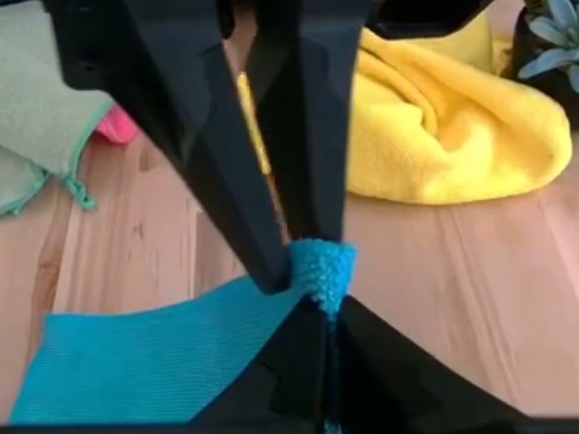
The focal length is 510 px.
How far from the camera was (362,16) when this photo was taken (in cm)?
10.9

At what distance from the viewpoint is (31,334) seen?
294mm

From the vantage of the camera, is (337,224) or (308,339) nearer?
(308,339)

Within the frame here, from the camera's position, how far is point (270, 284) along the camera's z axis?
0.118 metres

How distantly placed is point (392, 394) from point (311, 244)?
0.054m

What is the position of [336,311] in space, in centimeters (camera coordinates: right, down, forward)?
(0.9, 1.8, 9.6)

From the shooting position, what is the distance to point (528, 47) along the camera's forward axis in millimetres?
312

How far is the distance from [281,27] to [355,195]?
230 mm

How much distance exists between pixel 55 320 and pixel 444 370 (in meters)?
0.270

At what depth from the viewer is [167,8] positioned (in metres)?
0.092

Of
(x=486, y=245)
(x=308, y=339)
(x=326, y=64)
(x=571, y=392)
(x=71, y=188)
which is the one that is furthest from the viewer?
(x=71, y=188)

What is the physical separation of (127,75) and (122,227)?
24.3 centimetres

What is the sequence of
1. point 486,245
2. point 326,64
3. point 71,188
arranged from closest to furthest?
1. point 326,64
2. point 486,245
3. point 71,188

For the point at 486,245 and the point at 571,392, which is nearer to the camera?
the point at 571,392

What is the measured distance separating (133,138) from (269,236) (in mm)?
289

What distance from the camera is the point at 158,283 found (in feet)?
1.009

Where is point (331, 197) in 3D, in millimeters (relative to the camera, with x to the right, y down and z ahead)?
(9, -4, 115)

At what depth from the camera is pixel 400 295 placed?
0.964 feet

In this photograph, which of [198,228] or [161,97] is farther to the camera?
[198,228]

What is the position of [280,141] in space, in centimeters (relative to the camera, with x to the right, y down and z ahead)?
(-0.2, -1.8, 11.8)

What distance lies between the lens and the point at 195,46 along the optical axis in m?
0.096

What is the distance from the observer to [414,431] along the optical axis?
0.056 meters

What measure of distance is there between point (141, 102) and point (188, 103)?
14 mm
